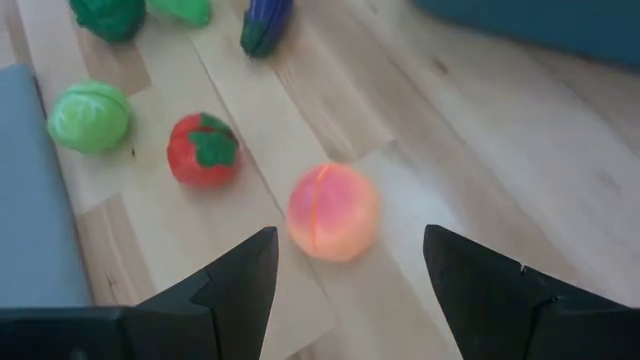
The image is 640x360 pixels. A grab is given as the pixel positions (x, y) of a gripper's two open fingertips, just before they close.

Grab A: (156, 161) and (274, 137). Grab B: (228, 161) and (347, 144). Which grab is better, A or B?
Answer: A

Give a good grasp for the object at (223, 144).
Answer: [[177, 199], [248, 125]]

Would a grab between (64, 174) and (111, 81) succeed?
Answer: Yes

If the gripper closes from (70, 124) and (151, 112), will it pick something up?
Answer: Yes

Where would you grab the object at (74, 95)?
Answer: [[71, 166], [141, 90]]

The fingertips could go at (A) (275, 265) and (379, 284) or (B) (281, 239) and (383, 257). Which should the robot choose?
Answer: B

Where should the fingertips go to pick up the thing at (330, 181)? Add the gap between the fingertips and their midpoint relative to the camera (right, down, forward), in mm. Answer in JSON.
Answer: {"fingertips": [[278, 243], [393, 193]], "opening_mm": 72, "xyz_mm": [9, 21, 187]}

